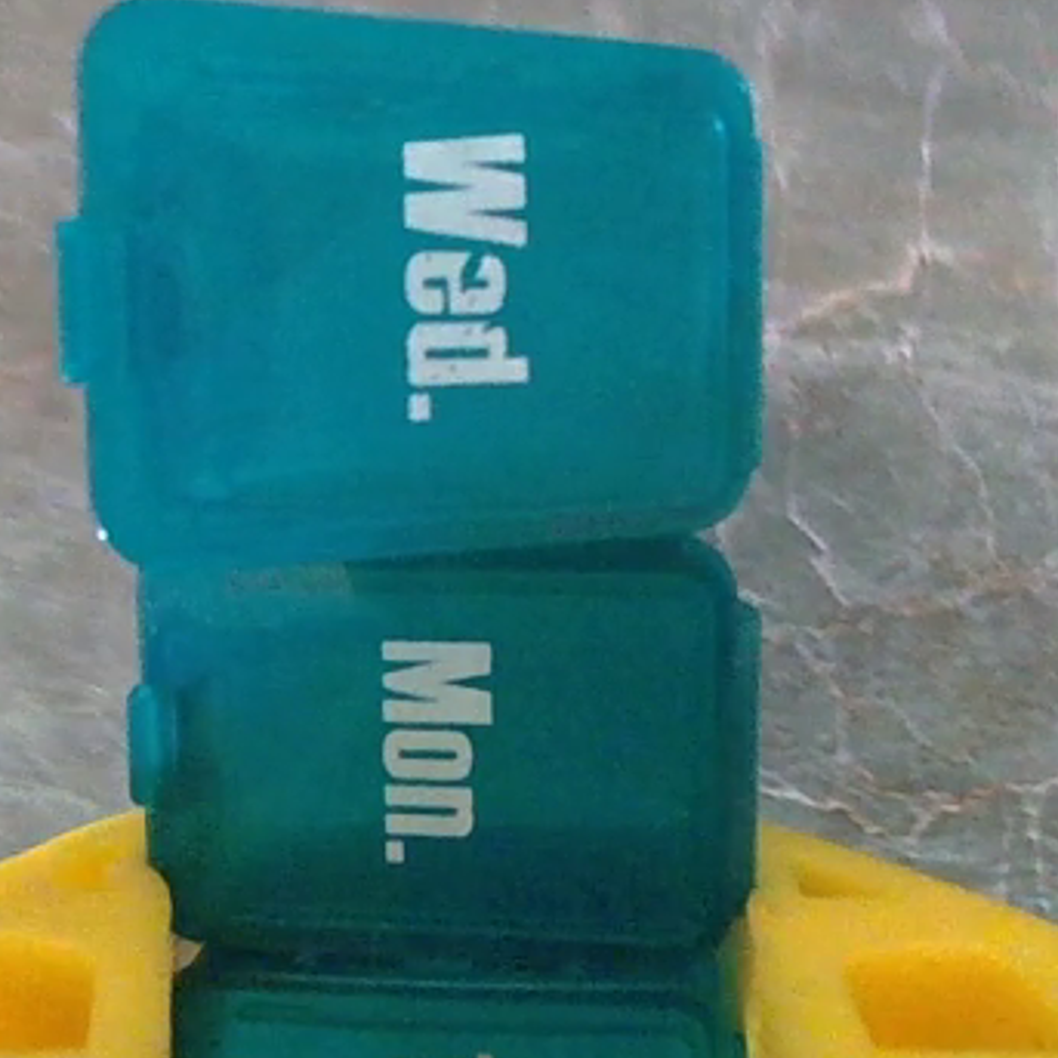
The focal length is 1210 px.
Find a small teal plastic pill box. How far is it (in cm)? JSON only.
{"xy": [414, 282], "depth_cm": 7.3}
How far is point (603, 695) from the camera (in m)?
0.074
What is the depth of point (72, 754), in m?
0.179
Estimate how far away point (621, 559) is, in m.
0.074
